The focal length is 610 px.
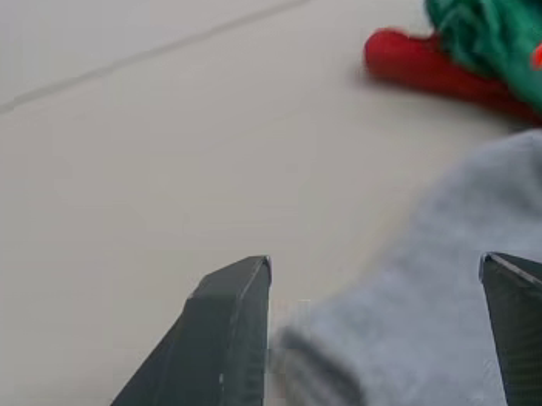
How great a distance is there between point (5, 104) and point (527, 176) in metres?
0.241

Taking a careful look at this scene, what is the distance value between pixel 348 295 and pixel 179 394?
0.459 feet

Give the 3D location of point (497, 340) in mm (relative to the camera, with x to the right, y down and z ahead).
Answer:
(35, 21, 92)

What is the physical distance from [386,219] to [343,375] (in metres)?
0.093

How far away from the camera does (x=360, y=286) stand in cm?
20.4

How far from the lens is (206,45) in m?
0.386

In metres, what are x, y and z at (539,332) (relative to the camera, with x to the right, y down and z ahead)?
(0.034, 0.016, 0.074)

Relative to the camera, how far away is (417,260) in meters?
0.222

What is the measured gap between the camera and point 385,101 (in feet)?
1.149

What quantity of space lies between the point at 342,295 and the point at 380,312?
0.014 meters

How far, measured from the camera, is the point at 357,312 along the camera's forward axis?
19.1cm

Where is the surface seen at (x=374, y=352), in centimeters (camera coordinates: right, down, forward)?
(3.0, 4.4, 17.7)

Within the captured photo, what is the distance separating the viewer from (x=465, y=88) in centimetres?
35.7

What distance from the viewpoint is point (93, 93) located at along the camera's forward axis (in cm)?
31.7

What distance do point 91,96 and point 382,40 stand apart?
172 millimetres

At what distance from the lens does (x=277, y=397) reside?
0.165 m

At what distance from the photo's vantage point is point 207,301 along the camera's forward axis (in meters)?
0.076
